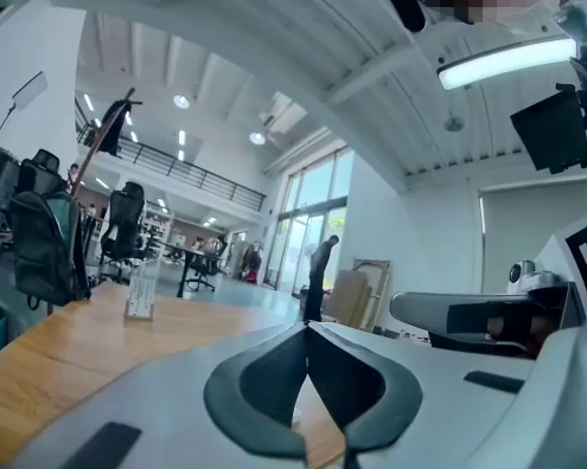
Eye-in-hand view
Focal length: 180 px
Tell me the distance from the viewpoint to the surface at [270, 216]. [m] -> I'd say 6.389 metres.
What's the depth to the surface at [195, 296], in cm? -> I'd estimate 256.5 centimetres.
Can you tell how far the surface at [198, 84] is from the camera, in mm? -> 4180 millimetres from the camera.
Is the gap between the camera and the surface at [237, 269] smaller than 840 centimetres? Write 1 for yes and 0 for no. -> 1
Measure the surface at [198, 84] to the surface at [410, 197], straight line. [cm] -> About 642.5 centimetres apart.
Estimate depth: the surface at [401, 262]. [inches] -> Roughly 97.6 inches from the viewpoint.
